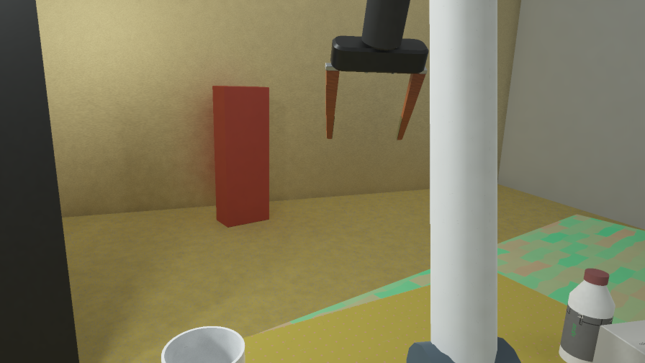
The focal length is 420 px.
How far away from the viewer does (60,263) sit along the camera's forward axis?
1.31 meters

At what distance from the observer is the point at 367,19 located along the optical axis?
1.619 feet

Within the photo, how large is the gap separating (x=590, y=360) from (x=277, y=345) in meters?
0.46

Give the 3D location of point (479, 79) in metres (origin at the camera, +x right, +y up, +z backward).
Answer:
(0.118, 0.076, -0.312)

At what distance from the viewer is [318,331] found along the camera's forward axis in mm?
687

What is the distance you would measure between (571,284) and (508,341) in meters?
0.31

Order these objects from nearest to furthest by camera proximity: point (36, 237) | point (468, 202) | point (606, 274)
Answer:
point (468, 202)
point (606, 274)
point (36, 237)

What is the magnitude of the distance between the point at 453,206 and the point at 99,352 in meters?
1.77

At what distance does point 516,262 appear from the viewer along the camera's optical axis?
0.98 metres

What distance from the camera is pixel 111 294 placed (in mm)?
2076

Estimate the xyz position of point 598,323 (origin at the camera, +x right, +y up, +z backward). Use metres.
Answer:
(0.392, -0.202, -0.594)

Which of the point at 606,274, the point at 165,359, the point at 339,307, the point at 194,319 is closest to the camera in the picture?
the point at 165,359

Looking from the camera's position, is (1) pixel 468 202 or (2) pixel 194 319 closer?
(1) pixel 468 202

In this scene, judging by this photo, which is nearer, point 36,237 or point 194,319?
point 36,237

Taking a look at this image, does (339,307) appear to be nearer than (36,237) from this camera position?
Yes

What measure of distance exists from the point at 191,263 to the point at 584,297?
219.5cm

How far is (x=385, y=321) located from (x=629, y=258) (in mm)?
719

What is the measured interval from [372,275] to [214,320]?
36.08 inches

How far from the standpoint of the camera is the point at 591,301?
59.6 cm

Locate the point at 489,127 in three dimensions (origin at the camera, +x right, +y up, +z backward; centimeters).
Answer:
(12.6, 4.1, -31.6)

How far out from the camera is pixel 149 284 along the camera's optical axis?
2.19 m

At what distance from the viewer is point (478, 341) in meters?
0.32

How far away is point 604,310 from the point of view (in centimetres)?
58.9
